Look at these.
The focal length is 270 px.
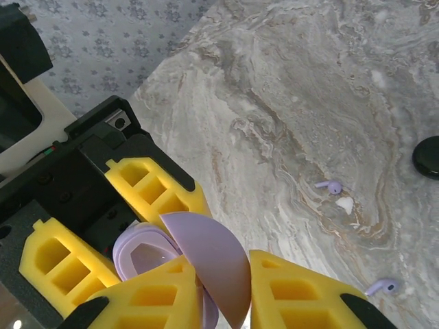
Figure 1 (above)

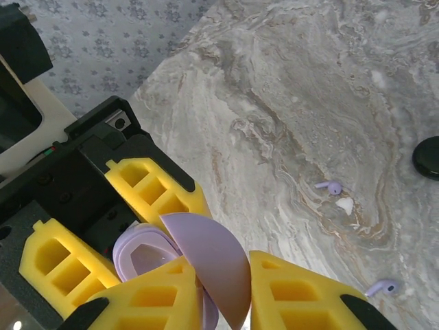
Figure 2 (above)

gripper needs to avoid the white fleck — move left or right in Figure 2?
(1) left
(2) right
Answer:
1
